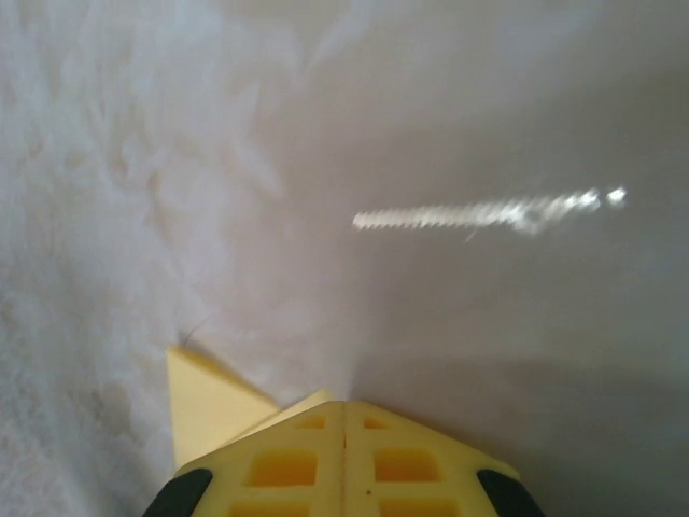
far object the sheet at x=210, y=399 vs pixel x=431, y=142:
the sheet at x=210, y=399
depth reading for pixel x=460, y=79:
69 mm
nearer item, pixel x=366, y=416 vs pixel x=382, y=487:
pixel x=382, y=487
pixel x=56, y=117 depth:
161 mm
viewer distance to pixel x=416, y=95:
74 mm
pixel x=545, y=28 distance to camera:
60 mm
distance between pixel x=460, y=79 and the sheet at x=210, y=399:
114 mm
